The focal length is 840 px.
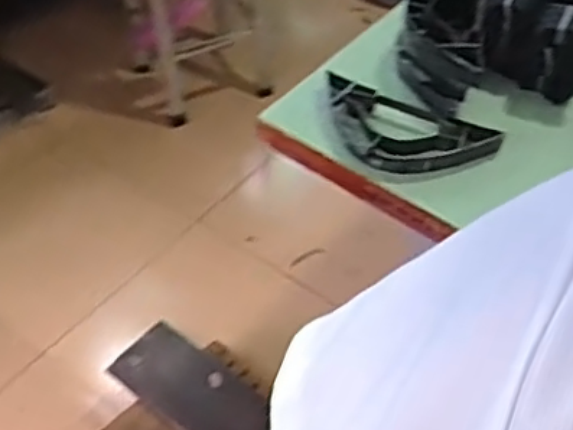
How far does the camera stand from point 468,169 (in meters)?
1.133

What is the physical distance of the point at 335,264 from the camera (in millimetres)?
1957

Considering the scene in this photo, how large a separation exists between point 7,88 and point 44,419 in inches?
36.16

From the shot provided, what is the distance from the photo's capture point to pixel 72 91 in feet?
7.730

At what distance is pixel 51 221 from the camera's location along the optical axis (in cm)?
225.7

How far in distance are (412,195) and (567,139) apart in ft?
0.800

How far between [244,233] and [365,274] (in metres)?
0.333

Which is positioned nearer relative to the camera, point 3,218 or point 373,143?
point 373,143

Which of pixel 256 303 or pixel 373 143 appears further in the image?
pixel 256 303

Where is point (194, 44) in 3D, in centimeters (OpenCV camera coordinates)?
(-27.3, -50.6, 250.0)

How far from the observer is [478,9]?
4.391ft

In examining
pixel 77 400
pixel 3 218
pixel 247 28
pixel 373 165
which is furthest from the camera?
pixel 247 28

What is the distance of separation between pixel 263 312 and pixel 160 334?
33.3 centimetres

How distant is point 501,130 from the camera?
3.781 ft

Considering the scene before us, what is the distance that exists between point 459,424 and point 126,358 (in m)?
1.478

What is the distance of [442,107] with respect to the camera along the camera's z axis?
119.9 cm

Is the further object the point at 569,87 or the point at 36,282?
the point at 36,282

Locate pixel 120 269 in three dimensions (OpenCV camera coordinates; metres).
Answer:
(-0.459, 0.150, 2.348)

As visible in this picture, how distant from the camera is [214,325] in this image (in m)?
1.968

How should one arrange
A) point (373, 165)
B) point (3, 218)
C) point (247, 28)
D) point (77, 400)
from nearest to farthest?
point (373, 165) < point (77, 400) < point (3, 218) < point (247, 28)

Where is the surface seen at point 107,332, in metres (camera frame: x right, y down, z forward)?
(-0.410, 0.269, 1.944)

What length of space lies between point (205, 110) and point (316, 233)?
52.9cm

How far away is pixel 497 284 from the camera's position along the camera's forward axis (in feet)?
0.863
